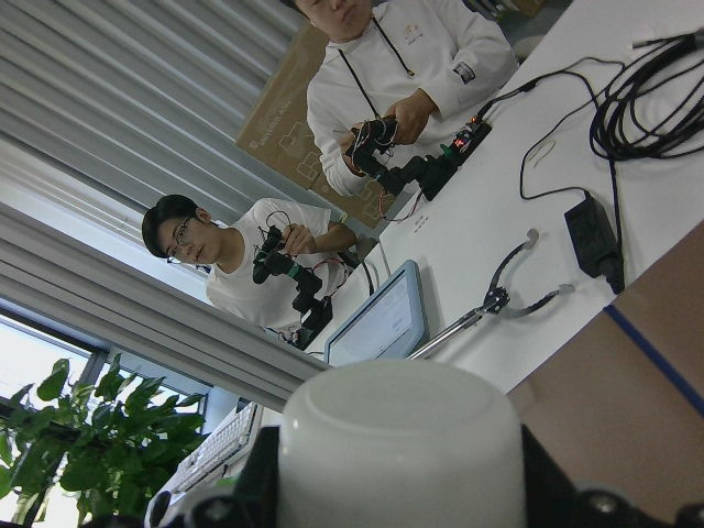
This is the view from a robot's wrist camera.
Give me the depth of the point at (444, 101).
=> About 50.4 inches
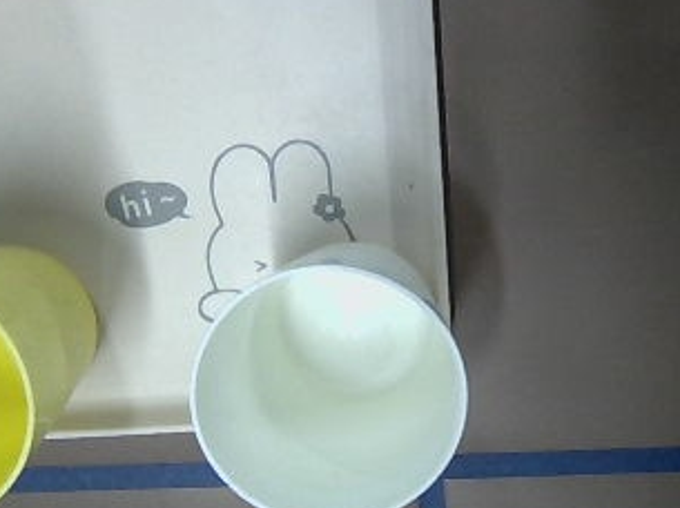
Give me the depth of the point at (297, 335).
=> About 14.8 inches
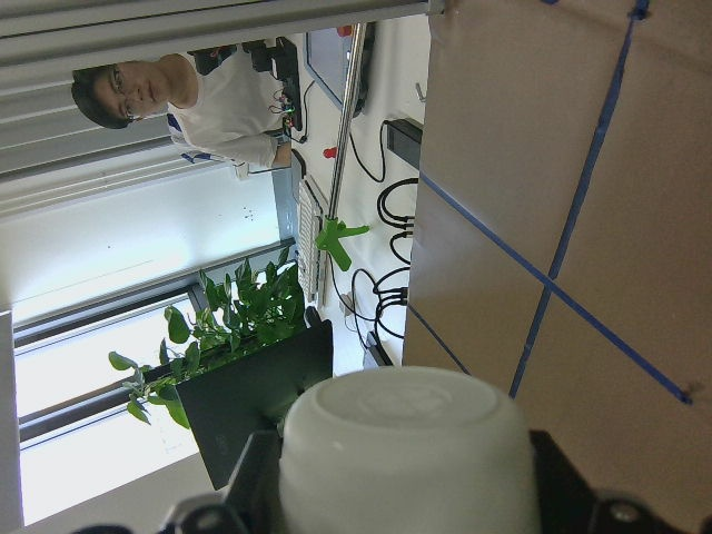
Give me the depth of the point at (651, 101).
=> About 14.4 inches
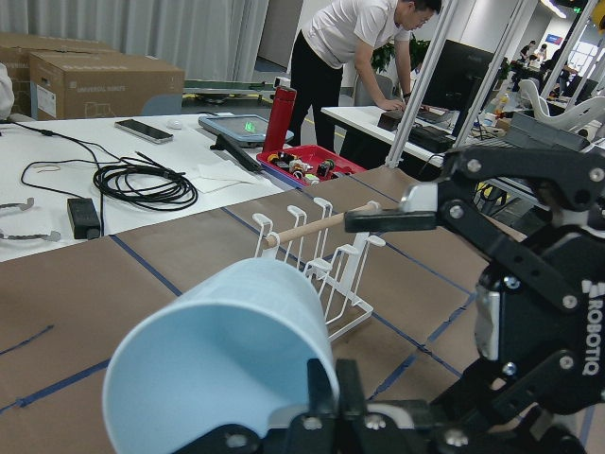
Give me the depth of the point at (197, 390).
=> About 7.1 inches
